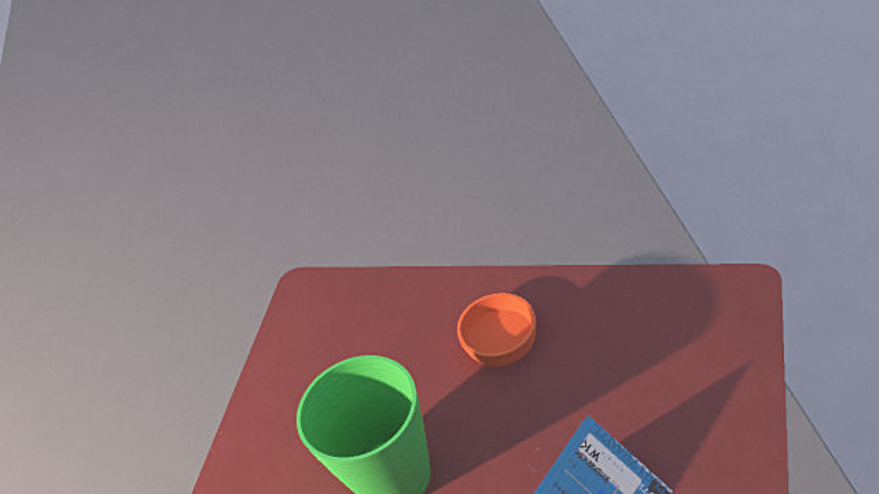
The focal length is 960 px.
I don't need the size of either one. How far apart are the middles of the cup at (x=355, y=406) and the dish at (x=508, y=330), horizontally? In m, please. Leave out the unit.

0.13

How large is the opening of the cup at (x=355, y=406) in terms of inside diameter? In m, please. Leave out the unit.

0.07

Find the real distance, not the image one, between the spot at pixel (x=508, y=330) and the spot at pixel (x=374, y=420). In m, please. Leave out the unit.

0.12

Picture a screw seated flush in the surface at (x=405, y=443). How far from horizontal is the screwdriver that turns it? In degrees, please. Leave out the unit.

7

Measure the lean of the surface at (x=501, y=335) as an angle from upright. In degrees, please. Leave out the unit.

90

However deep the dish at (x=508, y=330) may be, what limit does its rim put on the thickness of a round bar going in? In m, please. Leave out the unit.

0.05

